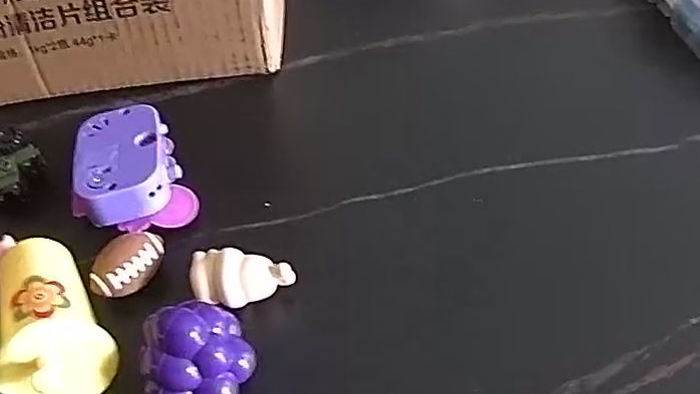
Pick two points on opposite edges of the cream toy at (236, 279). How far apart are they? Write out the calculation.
Physical span ~ 3.2 cm
Opposite edges: (189, 268), (277, 289)
Span in pixels = sqrt((277 - 189)**2 + (289 - 268)**2) = 90 px
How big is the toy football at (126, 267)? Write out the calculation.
Physical span ~ 2.4 cm
Opposite edges: (126, 234), (126, 297)
Span in pixels = 297 - 234 = 63 px
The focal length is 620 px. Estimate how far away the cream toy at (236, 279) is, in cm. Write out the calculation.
Depth = focal length * physical span / span in pixels = 620 * 3.2 / 90 = 22.0 cm
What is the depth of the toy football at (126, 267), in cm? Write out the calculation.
Depth = focal length * physical span / span in pixels = 620 * 2.4 / 63 = 23.6 cm
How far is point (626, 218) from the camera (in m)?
0.245
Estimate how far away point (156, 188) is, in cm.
23.7
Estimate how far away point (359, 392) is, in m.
0.200
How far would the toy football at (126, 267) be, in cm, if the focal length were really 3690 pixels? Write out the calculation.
Depth = focal length * physical span / span in pixels = 3690 * 2.4 / 63 = 140.6 cm
